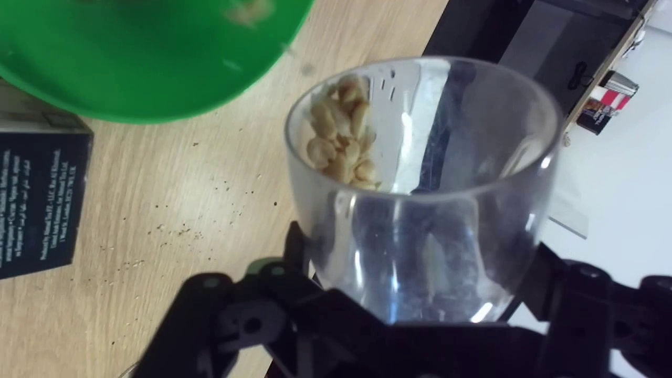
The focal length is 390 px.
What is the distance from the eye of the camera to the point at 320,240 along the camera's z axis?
127mm

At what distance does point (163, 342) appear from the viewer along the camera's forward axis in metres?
0.09

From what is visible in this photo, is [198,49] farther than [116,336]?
No

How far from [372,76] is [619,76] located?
3.30 m

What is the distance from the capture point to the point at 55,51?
0.513ft

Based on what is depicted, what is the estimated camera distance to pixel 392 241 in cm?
11.1

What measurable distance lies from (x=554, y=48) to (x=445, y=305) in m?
3.47

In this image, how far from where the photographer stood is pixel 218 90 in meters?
0.20

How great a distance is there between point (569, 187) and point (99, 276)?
361.7 centimetres

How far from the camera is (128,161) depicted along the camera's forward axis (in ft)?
0.82

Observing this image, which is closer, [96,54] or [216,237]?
[96,54]

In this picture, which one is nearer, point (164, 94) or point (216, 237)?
point (164, 94)

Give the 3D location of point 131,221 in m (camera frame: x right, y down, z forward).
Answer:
(-0.150, 0.022, 0.282)

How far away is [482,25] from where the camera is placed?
283.2 cm

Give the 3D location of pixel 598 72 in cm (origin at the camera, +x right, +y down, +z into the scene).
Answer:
(185.1, -83.8, 272.2)

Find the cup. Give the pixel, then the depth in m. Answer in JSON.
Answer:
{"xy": [425, 226], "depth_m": 0.107}

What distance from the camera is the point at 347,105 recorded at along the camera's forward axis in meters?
0.17

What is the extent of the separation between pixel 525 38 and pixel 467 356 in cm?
353.9
